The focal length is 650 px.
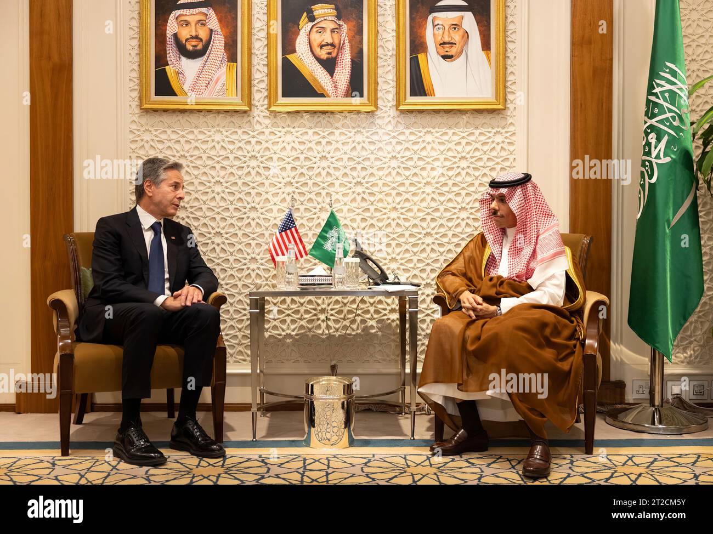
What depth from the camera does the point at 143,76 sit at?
3.98 metres

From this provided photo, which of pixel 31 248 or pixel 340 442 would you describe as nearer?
pixel 340 442

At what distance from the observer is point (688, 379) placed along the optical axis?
4.09 m

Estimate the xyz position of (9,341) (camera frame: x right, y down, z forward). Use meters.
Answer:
(-2.14, 0.46, 4.01)

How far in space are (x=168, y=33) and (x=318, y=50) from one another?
93 cm

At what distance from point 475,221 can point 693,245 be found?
123 cm

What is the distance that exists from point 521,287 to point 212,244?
1906mm

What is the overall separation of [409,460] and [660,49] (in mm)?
2633

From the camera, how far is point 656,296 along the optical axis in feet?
11.9

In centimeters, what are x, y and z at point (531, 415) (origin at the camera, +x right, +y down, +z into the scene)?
(80, 68, 298)

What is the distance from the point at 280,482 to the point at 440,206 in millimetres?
2031

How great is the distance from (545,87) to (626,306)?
146 cm

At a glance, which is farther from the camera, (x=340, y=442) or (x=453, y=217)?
(x=453, y=217)

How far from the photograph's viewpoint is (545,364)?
3.02 meters

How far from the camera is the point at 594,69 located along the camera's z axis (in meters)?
3.99

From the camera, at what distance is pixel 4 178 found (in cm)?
397

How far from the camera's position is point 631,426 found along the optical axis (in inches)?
144

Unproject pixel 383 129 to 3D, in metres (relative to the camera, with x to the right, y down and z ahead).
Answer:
(0.17, -0.86, 4.07)

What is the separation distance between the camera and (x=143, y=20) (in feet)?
13.0

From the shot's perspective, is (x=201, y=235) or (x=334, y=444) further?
(x=201, y=235)
